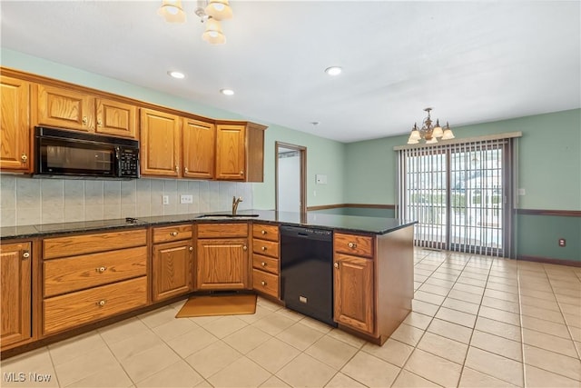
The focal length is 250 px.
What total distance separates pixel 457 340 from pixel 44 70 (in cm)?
430

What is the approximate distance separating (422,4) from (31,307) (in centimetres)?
346

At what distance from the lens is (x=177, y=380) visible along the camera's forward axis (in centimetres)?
162

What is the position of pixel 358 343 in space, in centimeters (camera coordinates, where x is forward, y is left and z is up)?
(201, -53, -118)

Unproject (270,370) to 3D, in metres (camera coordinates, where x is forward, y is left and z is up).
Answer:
(1.71, 0.14, -1.18)

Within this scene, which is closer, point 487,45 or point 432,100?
point 487,45

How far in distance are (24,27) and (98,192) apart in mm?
1418

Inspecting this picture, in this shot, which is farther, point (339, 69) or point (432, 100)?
point (432, 100)

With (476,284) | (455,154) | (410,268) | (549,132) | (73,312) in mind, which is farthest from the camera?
(455,154)

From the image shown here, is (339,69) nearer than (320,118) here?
Yes

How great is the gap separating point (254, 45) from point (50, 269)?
2.38 metres

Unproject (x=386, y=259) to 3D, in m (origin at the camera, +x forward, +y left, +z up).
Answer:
(2.04, -0.77, -0.52)

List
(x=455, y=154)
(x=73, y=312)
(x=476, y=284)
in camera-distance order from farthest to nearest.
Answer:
1. (x=455, y=154)
2. (x=476, y=284)
3. (x=73, y=312)

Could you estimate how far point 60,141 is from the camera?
83.5 inches

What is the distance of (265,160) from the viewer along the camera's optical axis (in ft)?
14.2

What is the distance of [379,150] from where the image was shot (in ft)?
19.0

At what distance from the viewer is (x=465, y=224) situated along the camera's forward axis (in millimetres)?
4727

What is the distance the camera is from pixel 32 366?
1739mm

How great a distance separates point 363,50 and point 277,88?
116 cm

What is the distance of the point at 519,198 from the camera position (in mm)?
4242

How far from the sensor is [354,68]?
2.54 m

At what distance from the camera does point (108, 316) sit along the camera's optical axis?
2211 mm

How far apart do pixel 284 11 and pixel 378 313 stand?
227 cm
